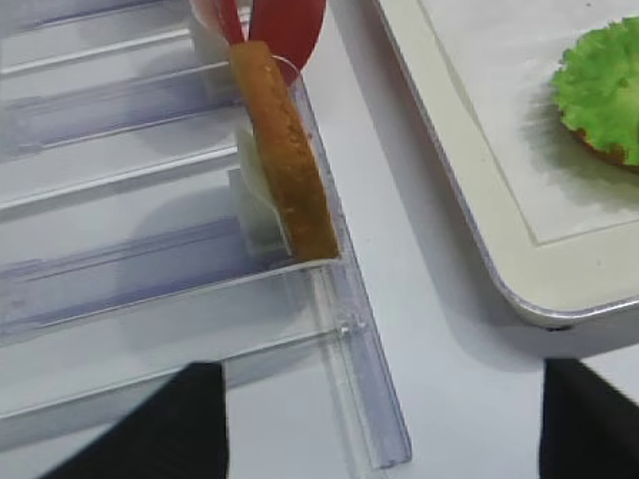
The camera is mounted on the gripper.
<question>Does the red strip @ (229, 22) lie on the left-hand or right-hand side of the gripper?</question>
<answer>Left.</answer>
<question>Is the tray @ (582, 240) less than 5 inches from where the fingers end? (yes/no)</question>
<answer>No</answer>
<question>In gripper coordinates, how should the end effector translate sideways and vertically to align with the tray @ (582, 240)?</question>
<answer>Move 97 millimeters right and 48 millimeters down.</answer>
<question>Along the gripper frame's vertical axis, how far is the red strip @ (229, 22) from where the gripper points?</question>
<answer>Move 47 millimeters up.</answer>
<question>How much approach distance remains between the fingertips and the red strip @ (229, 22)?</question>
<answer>Around 258 millimeters to go.</answer>
